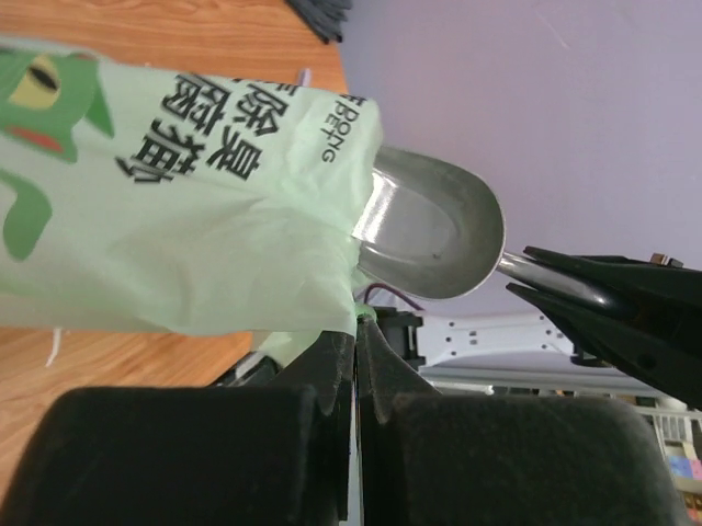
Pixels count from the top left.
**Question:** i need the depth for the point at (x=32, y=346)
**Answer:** approx. 29.8 cm

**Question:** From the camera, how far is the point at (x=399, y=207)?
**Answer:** approx. 24.2 cm

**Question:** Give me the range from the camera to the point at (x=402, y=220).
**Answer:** approx. 24.3 cm

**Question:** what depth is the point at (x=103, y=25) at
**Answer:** approx. 35.5 cm

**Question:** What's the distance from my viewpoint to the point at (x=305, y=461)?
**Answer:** approx. 3.6 cm

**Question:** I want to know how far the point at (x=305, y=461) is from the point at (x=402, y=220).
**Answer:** approx. 21.3 cm

